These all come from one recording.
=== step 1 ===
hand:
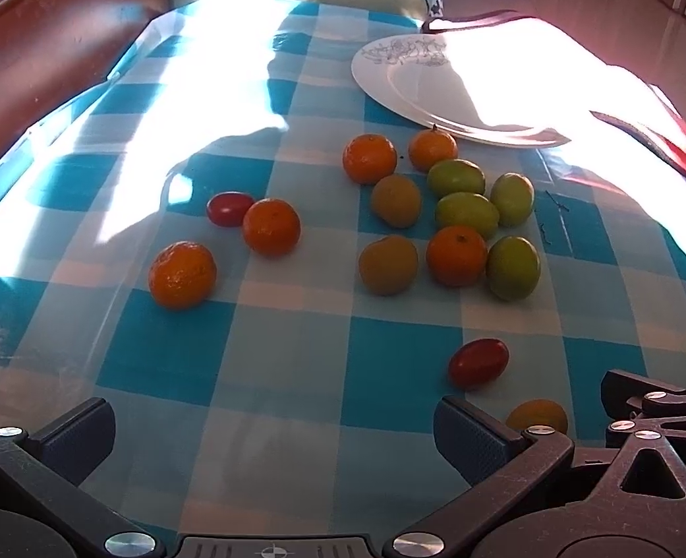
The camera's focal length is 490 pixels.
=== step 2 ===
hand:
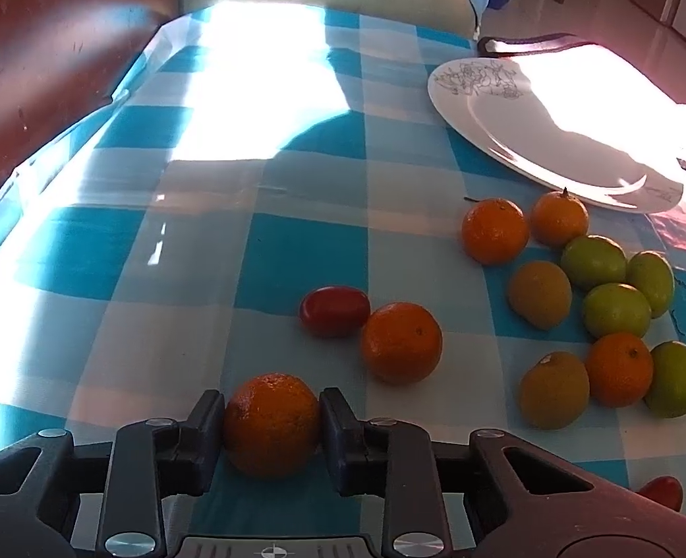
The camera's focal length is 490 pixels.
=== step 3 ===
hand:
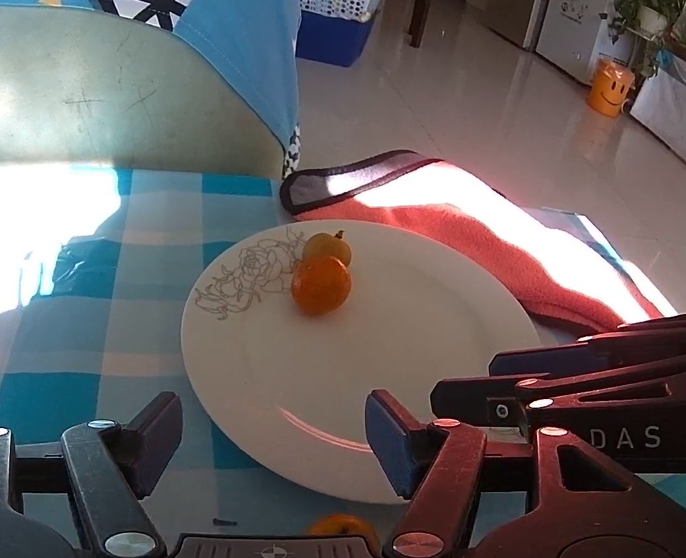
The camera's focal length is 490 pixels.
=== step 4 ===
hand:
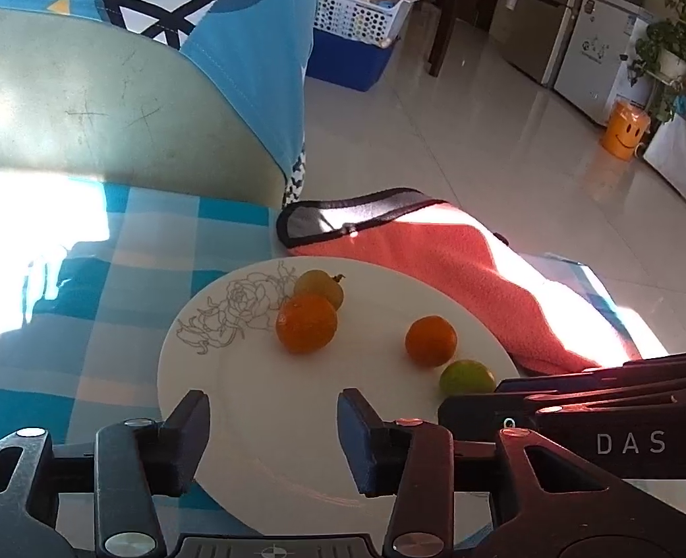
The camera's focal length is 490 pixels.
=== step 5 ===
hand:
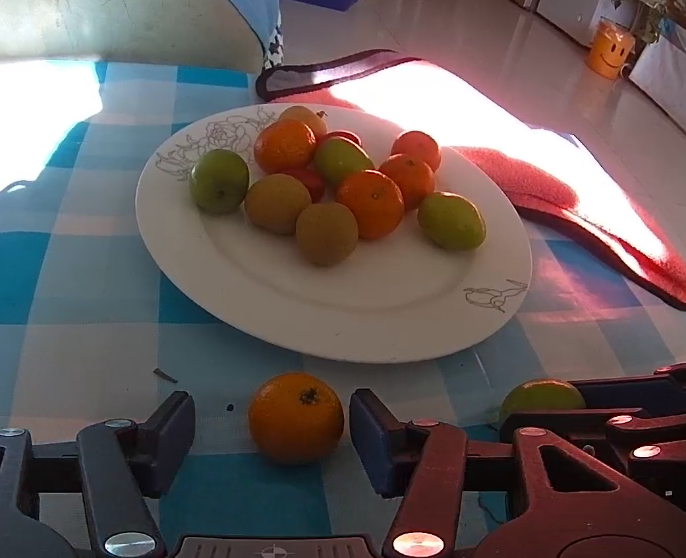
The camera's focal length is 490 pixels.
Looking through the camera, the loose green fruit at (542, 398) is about 17 cm away.
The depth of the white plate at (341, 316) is 20 cm.
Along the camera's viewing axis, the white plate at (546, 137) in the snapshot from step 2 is 32 cm out.
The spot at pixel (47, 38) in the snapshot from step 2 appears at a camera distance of 22 cm.
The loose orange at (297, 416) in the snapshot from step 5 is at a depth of 15 cm.
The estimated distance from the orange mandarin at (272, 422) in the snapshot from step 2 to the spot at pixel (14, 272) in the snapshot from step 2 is 16 cm.
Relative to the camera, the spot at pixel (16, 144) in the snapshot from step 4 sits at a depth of 32 cm.
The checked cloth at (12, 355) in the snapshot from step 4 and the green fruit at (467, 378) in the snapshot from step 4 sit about 25 cm from each other.
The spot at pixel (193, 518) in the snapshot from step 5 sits 14 cm from the camera.
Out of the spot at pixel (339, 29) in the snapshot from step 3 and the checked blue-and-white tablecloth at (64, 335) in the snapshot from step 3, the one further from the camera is the spot at pixel (339, 29) in the snapshot from step 3.
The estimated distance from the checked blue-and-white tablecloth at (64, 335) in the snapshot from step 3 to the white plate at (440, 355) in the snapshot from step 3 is 21 cm.
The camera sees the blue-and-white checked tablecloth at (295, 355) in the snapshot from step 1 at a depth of 22 cm.
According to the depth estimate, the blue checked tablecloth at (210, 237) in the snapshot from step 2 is 22 cm from the camera.
